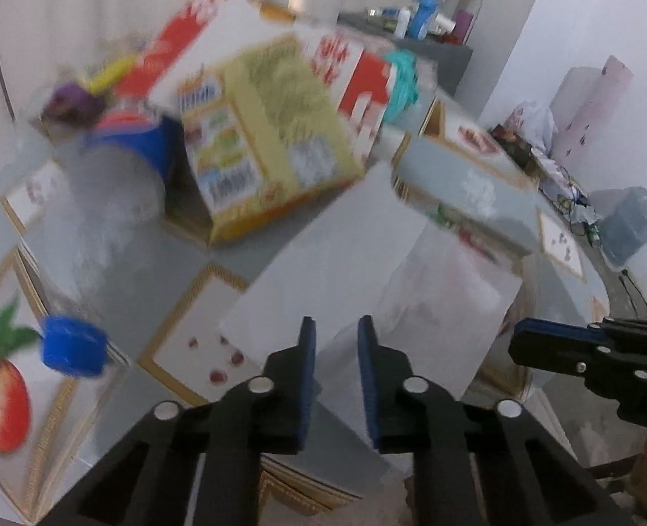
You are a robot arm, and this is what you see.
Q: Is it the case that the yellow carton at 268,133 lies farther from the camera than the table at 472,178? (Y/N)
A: N
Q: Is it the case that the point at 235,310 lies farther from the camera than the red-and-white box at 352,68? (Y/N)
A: N
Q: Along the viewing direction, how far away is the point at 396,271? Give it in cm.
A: 16.9 centimeters
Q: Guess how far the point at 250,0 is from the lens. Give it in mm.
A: 140 millimeters
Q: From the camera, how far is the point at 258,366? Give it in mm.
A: 132 millimeters
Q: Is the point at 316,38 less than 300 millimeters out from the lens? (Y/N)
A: Y
